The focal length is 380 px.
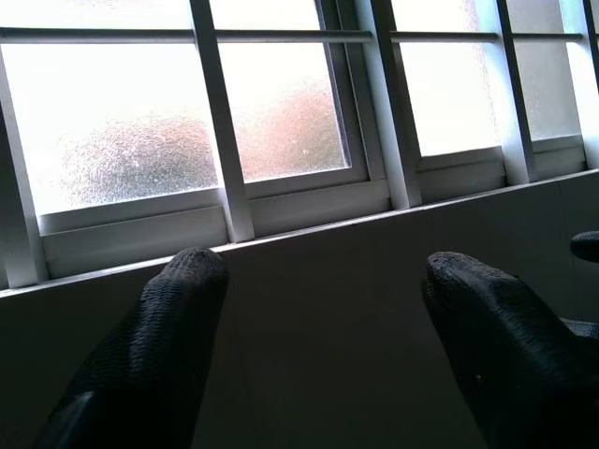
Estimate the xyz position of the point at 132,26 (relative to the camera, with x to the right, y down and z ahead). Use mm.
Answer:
(-161, -192, 362)

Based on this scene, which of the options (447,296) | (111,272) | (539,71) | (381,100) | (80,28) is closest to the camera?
(447,296)

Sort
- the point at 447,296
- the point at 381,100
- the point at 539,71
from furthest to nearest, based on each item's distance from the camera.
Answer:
the point at 539,71 → the point at 381,100 → the point at 447,296

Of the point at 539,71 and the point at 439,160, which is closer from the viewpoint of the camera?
the point at 439,160

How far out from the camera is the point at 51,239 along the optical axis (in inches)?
12.65

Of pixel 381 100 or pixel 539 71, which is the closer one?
pixel 381 100

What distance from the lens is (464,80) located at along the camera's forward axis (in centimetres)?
51.9

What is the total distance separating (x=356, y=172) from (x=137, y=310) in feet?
1.278

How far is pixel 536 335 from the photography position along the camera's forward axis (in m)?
0.062

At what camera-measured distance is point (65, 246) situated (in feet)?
1.061

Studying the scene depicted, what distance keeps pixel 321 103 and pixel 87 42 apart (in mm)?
238

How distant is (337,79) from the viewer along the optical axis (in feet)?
1.444

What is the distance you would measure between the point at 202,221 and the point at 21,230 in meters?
0.142

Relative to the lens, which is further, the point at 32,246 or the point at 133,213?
the point at 133,213

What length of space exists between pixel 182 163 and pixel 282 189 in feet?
0.338

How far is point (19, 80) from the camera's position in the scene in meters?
0.329

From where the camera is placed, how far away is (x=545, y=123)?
587 mm

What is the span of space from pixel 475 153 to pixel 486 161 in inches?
0.78

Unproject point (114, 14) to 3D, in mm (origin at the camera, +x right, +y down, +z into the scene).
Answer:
(-175, -201, 357)

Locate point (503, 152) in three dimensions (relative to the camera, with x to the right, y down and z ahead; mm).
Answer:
(280, -103, 521)

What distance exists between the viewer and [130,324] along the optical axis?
6.5 cm

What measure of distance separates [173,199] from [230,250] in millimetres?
109

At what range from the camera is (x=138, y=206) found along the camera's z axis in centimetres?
35.0
